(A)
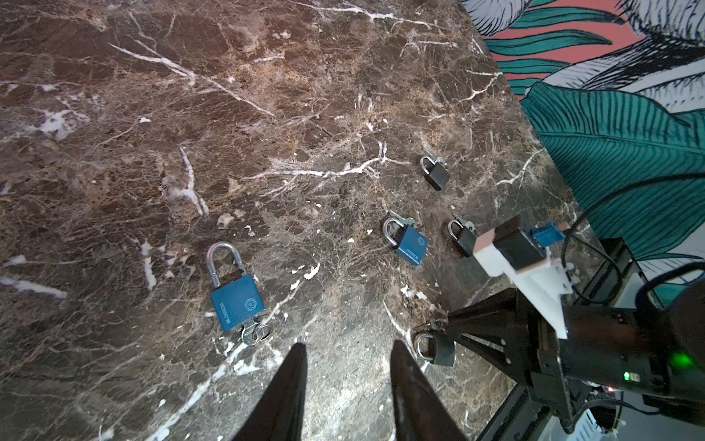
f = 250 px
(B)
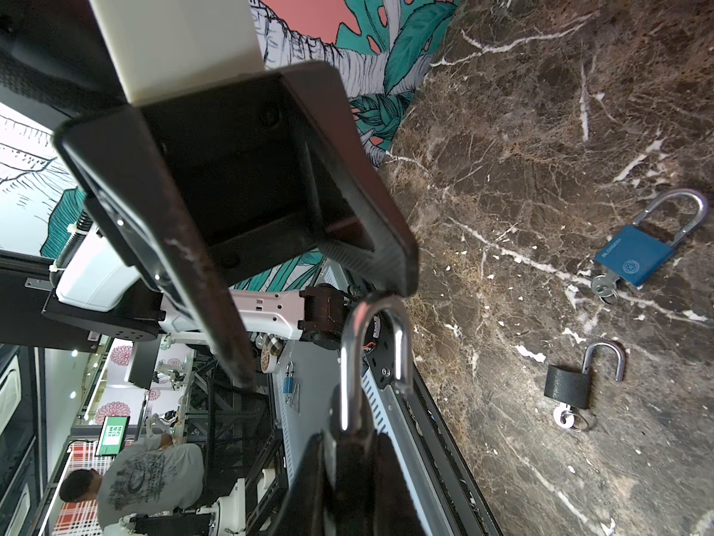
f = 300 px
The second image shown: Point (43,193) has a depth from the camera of 540 millimeters.
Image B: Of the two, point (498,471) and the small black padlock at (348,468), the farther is point (498,471).
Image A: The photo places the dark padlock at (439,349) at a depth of 285 millimeters.
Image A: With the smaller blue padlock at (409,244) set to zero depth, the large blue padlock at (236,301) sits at -85 millimeters.
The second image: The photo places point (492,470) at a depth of 319 millimeters.
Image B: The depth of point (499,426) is 325 millimeters.
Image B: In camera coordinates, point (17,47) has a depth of 120 millimeters.
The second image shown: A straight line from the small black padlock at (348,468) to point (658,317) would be 294 millimeters long.
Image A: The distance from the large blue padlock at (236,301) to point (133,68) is 249 millimeters.
